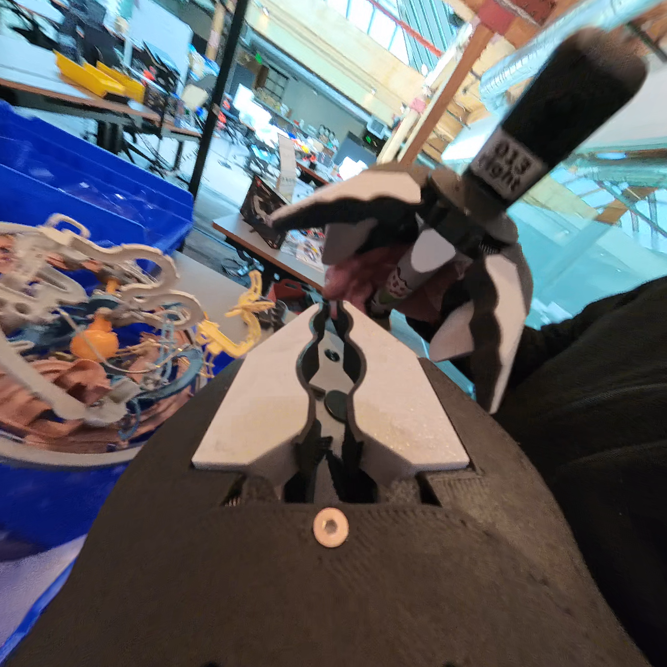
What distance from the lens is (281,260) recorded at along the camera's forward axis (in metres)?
1.605

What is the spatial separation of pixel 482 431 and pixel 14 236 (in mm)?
340

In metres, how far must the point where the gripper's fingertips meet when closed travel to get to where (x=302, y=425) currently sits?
0.089

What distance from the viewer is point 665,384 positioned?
19.8cm

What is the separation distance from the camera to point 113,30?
481.3 centimetres

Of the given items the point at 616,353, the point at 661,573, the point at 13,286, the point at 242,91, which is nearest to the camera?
the point at 661,573

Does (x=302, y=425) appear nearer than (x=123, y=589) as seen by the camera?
No

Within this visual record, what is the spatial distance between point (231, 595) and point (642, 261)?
11.642 feet

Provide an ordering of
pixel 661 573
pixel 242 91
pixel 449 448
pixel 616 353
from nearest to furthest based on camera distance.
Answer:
pixel 449 448 < pixel 661 573 < pixel 616 353 < pixel 242 91

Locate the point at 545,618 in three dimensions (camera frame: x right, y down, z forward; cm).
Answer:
(3.0, 4.0, 4.0)

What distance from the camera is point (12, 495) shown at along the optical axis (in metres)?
0.204

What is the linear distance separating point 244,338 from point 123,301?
0.225 metres

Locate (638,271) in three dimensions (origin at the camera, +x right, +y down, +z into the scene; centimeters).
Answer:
(253.6, -51.3, 232.8)

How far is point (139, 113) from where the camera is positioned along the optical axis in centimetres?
208.3

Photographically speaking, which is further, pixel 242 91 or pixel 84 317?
pixel 242 91

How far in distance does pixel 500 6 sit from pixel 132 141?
395.9cm

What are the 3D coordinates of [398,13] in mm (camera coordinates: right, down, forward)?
(1046, -5136, 4495)

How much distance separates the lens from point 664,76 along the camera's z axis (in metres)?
2.095

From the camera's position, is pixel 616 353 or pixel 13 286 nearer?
pixel 13 286

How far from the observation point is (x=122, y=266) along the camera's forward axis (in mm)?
278

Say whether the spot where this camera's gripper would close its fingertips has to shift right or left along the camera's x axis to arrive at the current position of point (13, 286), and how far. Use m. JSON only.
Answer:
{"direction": "left", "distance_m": 0.209}

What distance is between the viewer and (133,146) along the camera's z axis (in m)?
2.930

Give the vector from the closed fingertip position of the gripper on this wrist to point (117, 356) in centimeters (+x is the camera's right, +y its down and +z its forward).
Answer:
(-21.2, 3.8, 12.2)

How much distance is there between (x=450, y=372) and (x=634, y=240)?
2.115 m

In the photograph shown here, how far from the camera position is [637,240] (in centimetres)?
260.2

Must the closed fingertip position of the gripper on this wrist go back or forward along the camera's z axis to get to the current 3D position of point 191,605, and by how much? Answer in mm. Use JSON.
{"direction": "back", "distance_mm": 111}

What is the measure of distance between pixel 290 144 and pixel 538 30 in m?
3.007
